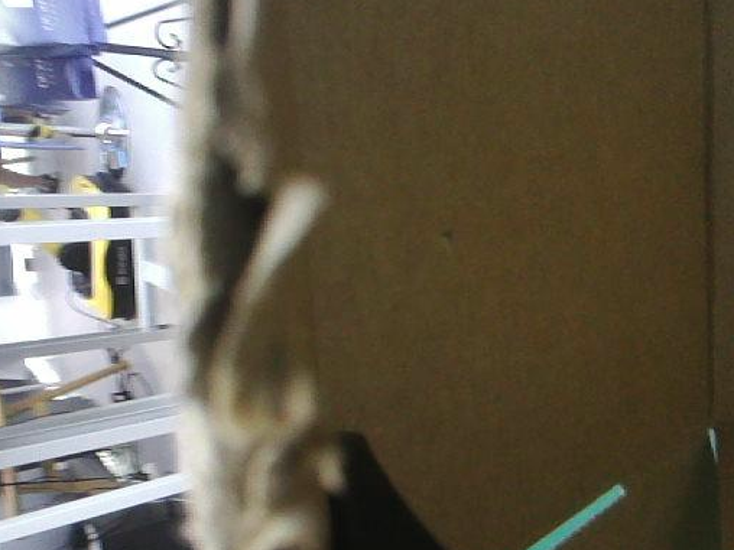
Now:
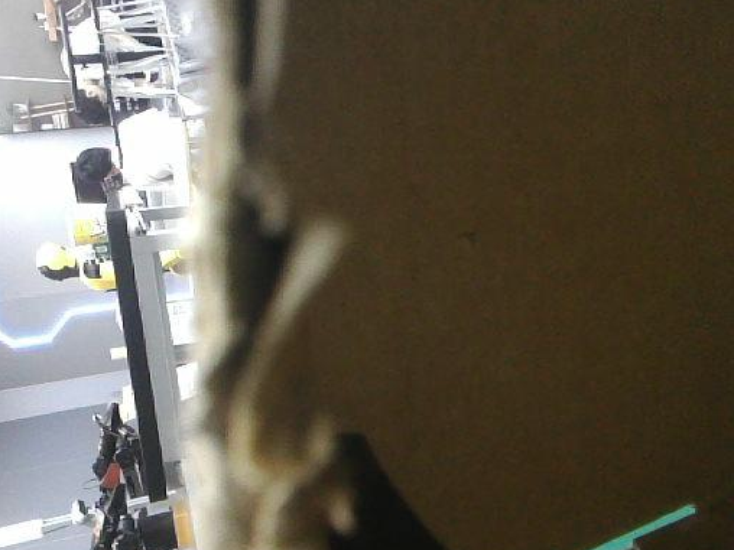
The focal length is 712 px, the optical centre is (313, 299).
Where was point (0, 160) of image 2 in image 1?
out of view
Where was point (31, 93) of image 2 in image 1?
out of view
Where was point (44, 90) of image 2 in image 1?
out of view
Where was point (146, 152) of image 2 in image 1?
out of view
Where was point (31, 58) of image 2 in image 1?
out of view
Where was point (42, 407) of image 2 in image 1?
out of view
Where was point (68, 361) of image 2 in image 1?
out of view
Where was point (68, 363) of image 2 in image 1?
out of view
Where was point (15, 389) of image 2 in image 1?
out of view
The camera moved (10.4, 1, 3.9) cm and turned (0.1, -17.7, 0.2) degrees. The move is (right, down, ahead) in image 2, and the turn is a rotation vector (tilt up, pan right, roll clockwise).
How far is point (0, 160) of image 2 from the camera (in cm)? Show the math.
Same point in image 1: out of view, so can't triangulate
Estimated depth ≈ 469.0 cm
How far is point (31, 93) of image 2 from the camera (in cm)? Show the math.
Same point in image 1: out of view, so can't triangulate
Estimated depth ≈ 448.2 cm
